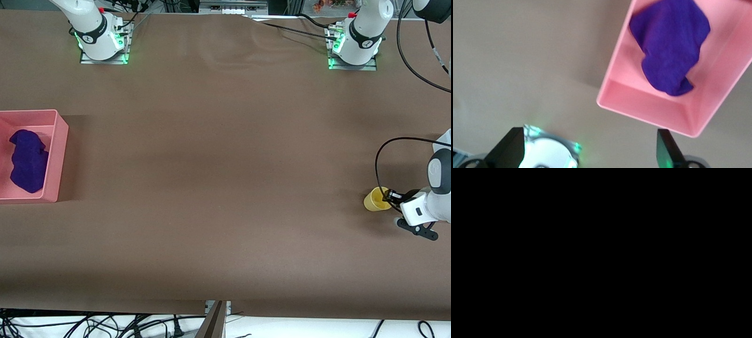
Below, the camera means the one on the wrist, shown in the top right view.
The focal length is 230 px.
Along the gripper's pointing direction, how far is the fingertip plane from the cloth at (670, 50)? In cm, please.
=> roughly 33.4 cm
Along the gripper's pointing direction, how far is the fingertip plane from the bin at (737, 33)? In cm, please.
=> roughly 31.5 cm
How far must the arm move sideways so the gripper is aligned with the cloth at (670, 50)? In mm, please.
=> right by 152 mm
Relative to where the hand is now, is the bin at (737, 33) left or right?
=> right
